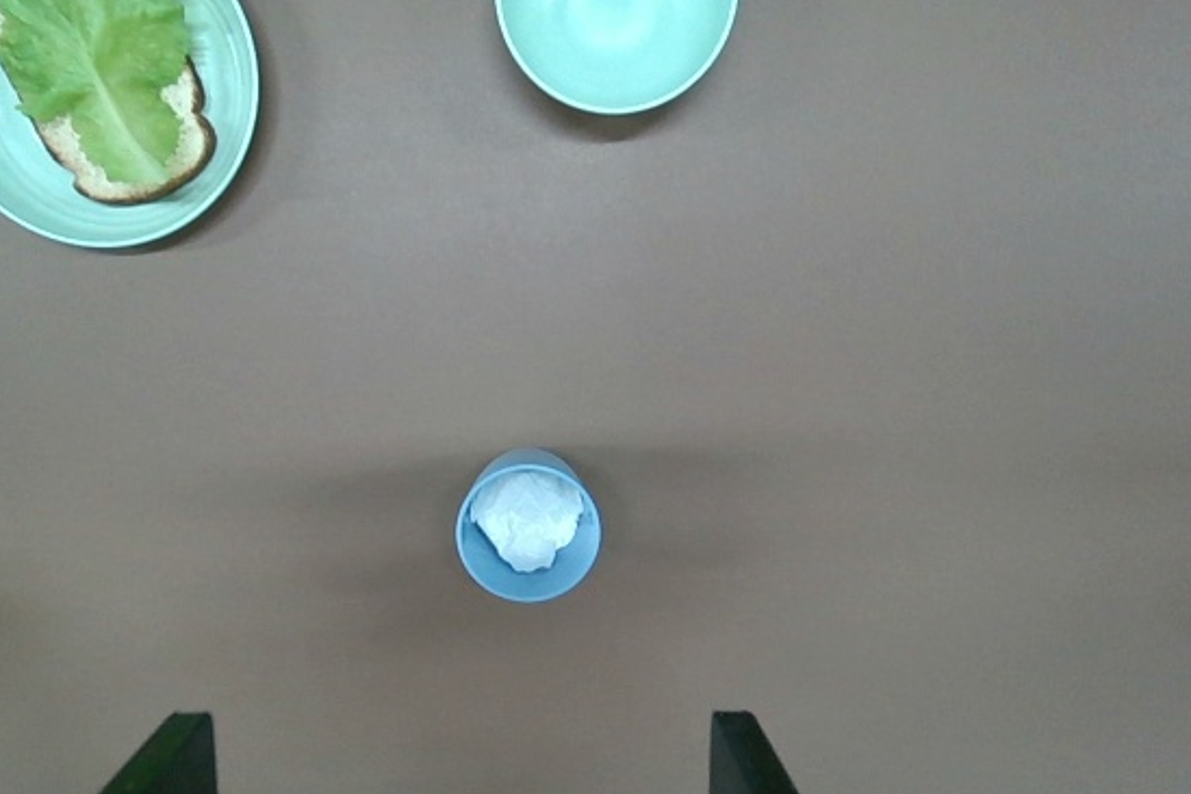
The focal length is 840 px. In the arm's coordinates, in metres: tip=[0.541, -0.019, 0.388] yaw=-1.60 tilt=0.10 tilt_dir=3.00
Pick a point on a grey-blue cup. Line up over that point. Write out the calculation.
Grey-blue cup: at (528, 526)
Spot straight below the gripper: (509, 394)
Offset right in the image ≈ 0.011 m
Offset up in the image ≈ -0.071 m
Image right, in the arm's axes = (cos(yaw), sin(yaw)) = (cos(-1.60), sin(-1.60)) = (-0.029, -1.000)
Image up, in the arm's axes = (-sin(yaw), cos(yaw)) = (1.000, -0.029)
Move = offset right * image right + offset up * image up = 0.011 * (-0.029, -1.000) + (-0.071) * (1.000, -0.029) = (-0.071, -0.009) m
Target = tip + move = (0.541, -0.019) + (-0.071, -0.009) = (0.470, -0.028) m
Length of the move = sqrt((-0.071)^2 + (-0.009)^2) = 0.072 m
Lined up already (within 0.02 m)? 0.072 >= 0.02, so no
